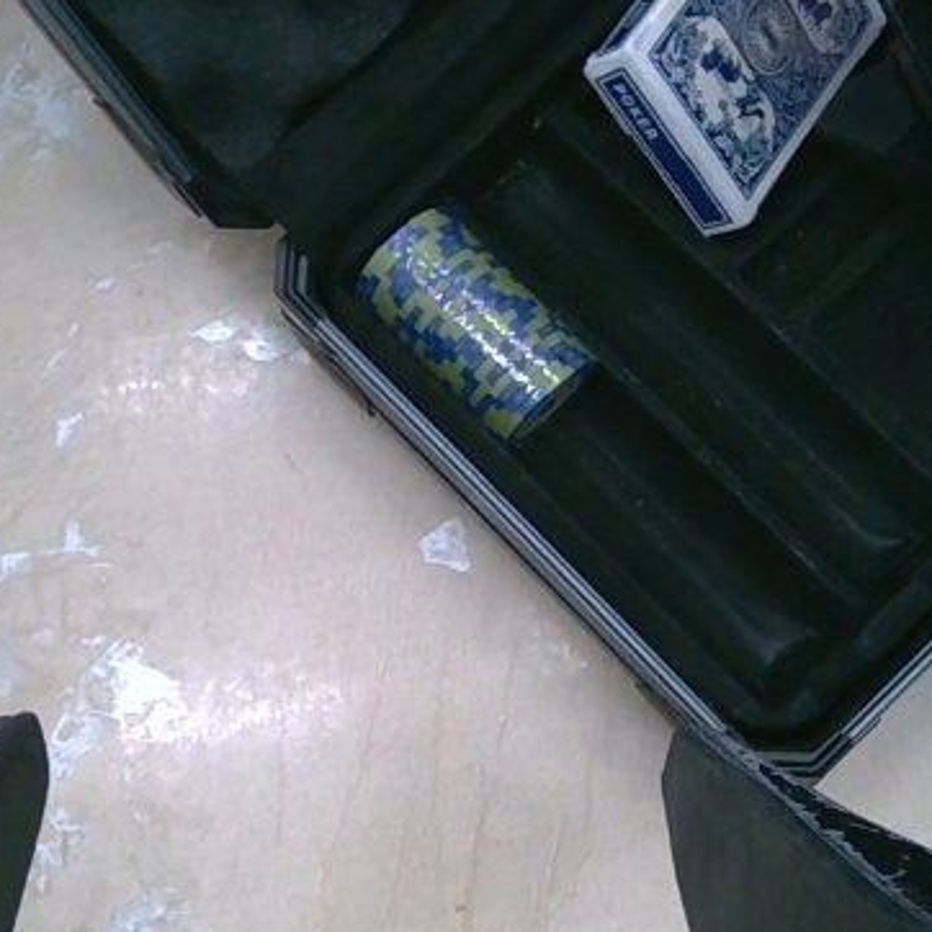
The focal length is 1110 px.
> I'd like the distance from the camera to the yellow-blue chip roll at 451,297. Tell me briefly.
From the viewpoint of this photo, the yellow-blue chip roll at 451,297 is 32.4 centimetres away.
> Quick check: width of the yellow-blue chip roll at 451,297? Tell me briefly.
The yellow-blue chip roll at 451,297 is approximately 3.6 centimetres in width.
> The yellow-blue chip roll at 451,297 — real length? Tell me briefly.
The maximum extent of the yellow-blue chip roll at 451,297 is roughly 7.0 centimetres.
